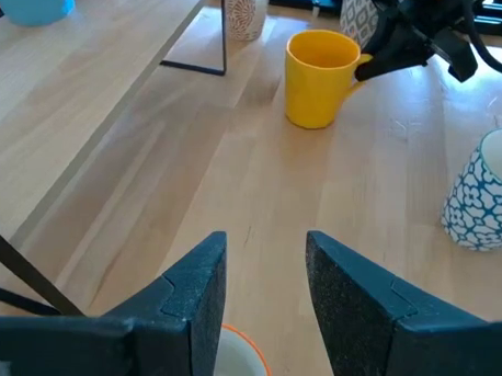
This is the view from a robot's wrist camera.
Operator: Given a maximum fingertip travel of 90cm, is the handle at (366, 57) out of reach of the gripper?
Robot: No
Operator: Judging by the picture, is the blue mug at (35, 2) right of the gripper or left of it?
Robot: left
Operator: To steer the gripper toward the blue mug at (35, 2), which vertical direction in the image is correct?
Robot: up
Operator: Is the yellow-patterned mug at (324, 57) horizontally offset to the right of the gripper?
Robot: Yes
